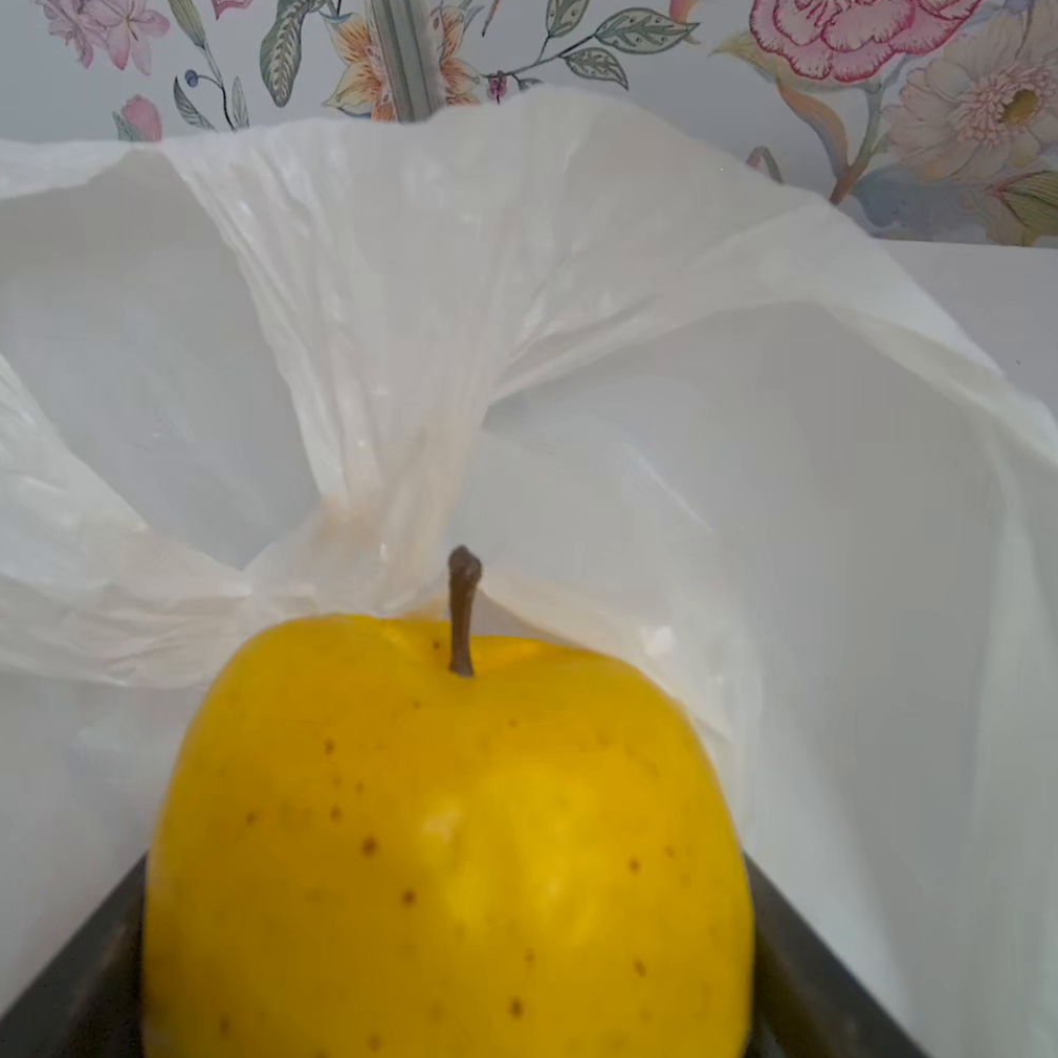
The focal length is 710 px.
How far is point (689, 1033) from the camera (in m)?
0.07
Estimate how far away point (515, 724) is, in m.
0.07
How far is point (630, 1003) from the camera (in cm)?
6.2
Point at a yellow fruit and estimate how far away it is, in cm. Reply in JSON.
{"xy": [450, 934], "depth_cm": 6.0}
